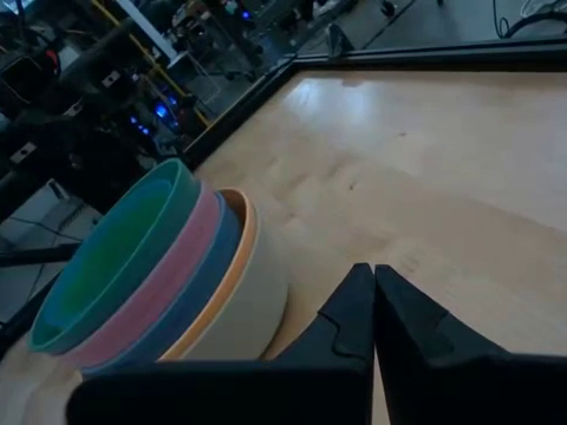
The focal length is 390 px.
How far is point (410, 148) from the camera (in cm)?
32.8
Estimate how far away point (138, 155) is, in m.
0.702
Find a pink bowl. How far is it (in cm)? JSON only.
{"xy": [141, 312], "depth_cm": 20.5}
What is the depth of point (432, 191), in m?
0.274
